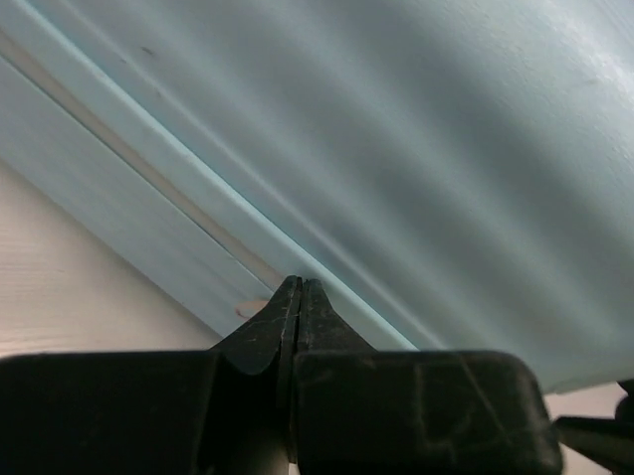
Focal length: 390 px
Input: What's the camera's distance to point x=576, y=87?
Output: 9.7cm
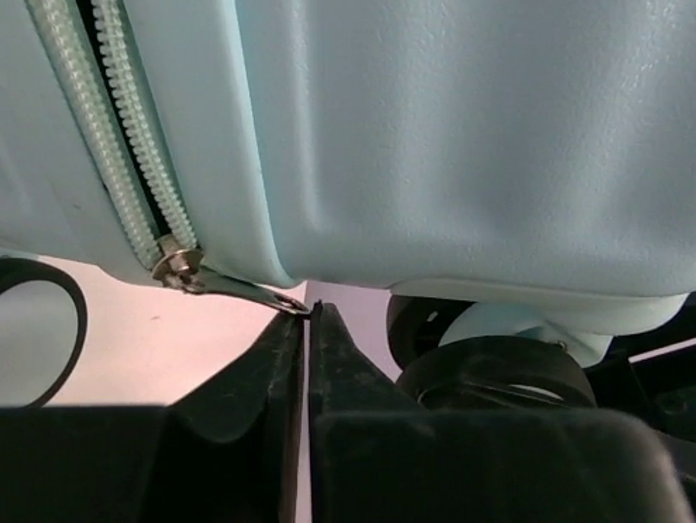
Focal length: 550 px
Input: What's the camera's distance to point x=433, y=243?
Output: 10.7cm
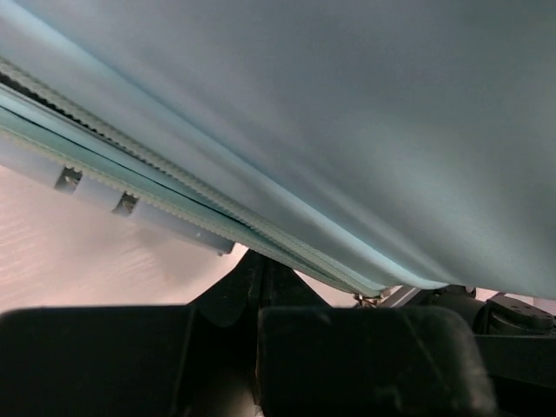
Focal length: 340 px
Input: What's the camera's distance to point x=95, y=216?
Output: 20.3cm
